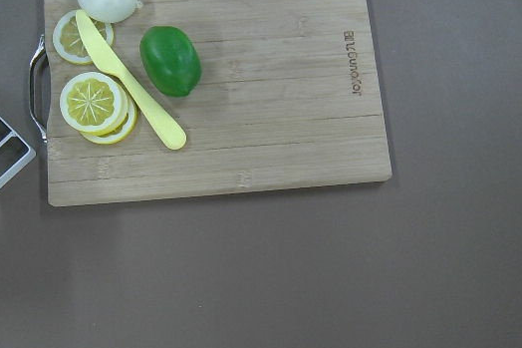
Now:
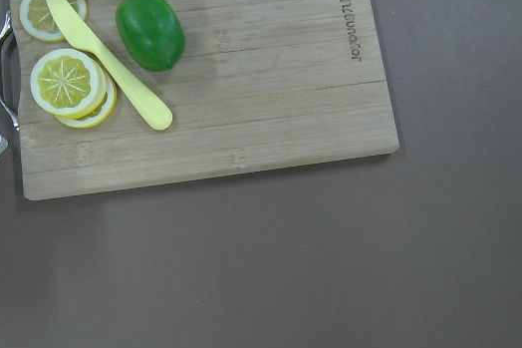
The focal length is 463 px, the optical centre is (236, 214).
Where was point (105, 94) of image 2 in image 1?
[126, 114]
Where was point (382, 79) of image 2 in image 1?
[379, 113]
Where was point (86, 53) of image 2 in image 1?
[111, 77]
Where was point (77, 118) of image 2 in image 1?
[100, 135]
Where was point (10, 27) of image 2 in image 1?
[43, 49]
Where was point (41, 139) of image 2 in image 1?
[66, 151]
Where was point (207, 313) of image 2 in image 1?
[208, 318]
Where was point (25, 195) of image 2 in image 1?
[49, 202]
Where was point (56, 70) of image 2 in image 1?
[83, 91]
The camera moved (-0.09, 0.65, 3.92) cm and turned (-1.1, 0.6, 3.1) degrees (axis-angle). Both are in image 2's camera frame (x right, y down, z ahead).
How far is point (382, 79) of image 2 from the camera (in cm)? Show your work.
Same point in image 1: (379, 113)
Lens distortion: small
Without the rotation = (379, 113) rotated by (1.1, -0.6, -3.1) degrees = (368, 97)
Disparity in y = 97 - 79 = 18 px
Pixels from centre = 97 - 214 = -117 px
Depth = (focal length * move down - pixels from centre * move ahead) / disparity = (463 * 0.65 - (-117) * 3.92) / 18 = (300.95 - (-458.64)) / 18 = 759.59 / 18 = 42.2 cm
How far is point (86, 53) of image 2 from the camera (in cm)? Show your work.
Same point in image 1: (111, 77)
Lens distortion: small
Without the rotation = (111, 77) rotated by (1.1, -0.6, -3.1) degrees = (98, 74)
Disparity in y = 74 - 53 = 21 px
Pixels from centre = 74 - 214 = -140 px
Depth = (focal length * move down - pixels from centre * move ahead) / disparity = (463 * 0.65 - (-140) * 3.92) / 21 = (300.95 - (-548.8)) / 21 = 849.75 / 21 = 40.5 cm
